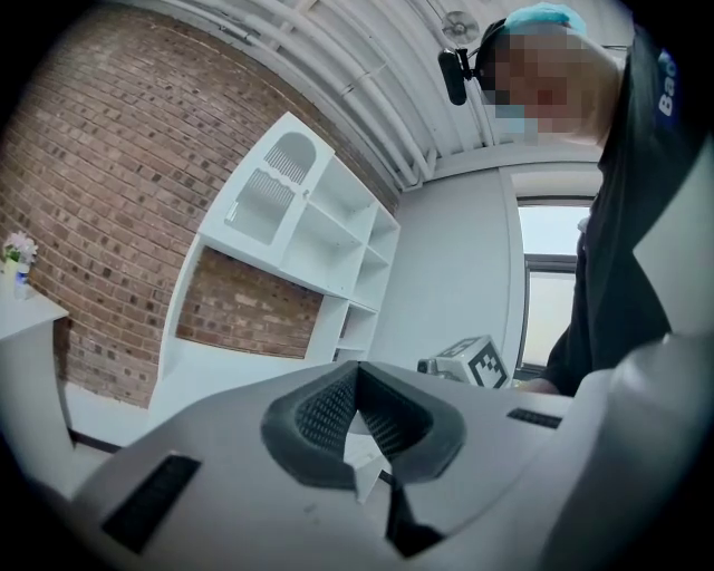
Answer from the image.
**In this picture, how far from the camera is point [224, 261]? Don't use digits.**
Twenty-six inches.

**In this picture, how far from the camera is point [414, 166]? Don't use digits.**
Sixty-one inches.

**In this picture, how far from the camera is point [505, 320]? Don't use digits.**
Thirty-two inches.

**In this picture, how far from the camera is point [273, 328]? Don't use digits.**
Thirty-four inches.

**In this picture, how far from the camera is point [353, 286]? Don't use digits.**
Thirty-four inches.

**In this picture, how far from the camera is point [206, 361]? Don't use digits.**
Twenty-two inches.

